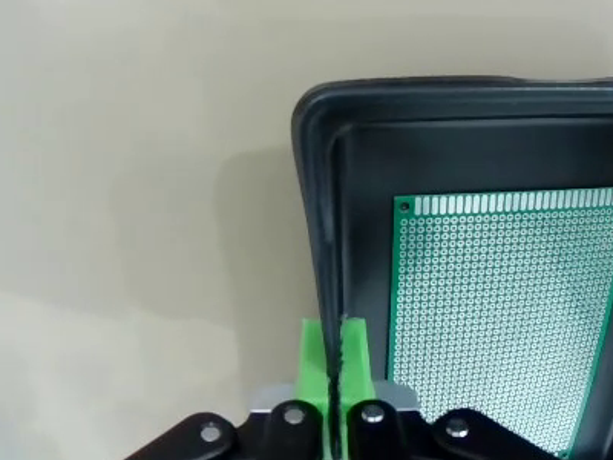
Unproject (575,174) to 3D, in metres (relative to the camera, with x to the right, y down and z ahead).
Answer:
(0.076, -0.015, 0.143)

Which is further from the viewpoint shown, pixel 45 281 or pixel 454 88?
pixel 45 281

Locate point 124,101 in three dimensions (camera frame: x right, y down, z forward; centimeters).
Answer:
(-5.1, -3.5, 14.5)

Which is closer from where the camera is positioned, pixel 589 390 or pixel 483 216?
pixel 483 216

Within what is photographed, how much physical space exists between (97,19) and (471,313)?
0.450ft

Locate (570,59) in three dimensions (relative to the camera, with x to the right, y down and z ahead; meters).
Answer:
(0.077, -0.049, 0.143)

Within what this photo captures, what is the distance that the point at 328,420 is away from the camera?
0.120m

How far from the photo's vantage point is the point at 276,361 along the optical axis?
17.7 centimetres

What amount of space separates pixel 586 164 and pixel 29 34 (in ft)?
0.532

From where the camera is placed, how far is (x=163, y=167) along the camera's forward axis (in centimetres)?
15.2

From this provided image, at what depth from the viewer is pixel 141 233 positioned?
160 mm

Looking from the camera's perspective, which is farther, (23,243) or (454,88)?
(23,243)

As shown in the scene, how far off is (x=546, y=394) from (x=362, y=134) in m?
0.114

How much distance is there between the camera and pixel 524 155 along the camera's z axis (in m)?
0.140

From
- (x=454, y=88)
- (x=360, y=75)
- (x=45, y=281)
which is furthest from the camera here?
(x=45, y=281)

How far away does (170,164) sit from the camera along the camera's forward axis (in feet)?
0.498

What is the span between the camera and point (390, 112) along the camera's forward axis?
0.120 metres

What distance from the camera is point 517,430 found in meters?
0.183

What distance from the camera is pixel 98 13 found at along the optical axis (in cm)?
13.5

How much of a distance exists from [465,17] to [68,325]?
15.6 cm

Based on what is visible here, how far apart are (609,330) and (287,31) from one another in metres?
0.140

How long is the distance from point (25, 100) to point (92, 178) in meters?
0.031

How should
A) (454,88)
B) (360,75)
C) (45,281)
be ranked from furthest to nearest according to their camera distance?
1. (45,281)
2. (360,75)
3. (454,88)
